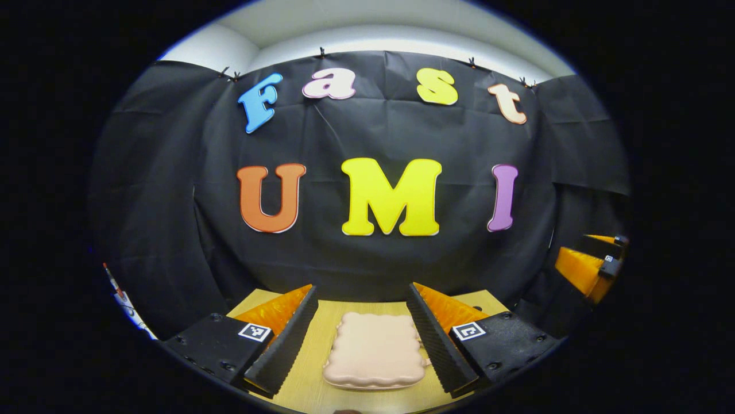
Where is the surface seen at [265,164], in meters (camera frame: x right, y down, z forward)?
(-0.383, -0.190, 0.597)

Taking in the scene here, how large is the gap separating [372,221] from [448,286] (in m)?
0.449

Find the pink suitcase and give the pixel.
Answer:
(374,356)

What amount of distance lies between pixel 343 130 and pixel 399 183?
0.286 meters

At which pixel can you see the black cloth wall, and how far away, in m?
(368, 138), 0.581 m

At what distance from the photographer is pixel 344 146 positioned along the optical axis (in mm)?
585

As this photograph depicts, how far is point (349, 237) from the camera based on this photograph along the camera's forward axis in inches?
24.18

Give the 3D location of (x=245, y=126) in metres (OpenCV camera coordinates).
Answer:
(-0.517, -0.401, 0.574)

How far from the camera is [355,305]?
0.637 meters

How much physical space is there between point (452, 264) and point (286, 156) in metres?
0.776

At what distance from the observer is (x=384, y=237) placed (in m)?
0.612

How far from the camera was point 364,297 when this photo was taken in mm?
646

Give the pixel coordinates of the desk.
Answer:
(313, 374)

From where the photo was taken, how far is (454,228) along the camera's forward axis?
60.2 cm

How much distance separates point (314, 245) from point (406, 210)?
352 millimetres

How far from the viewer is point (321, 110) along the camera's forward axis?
0.573 meters

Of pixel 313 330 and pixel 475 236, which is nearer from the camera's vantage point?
pixel 313 330

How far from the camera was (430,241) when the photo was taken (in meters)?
0.610

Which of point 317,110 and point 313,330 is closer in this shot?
point 313,330
